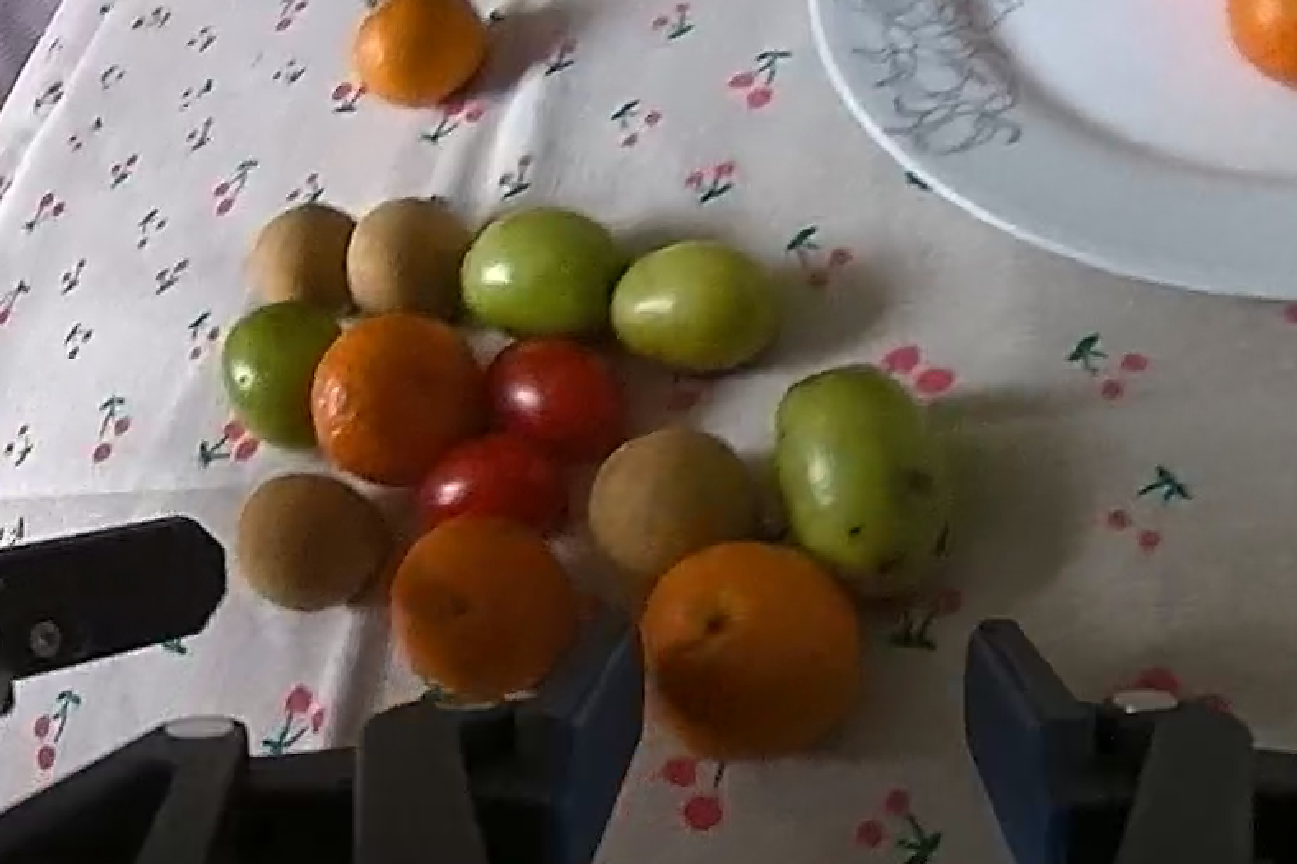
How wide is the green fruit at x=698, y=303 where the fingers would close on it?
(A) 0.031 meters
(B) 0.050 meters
(A) 0.031 meters
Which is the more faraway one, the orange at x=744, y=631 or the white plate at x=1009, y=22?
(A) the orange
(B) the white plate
(B) the white plate
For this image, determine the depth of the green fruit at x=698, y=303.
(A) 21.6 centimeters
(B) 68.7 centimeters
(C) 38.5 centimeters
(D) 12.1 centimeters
(A) 21.6 centimeters
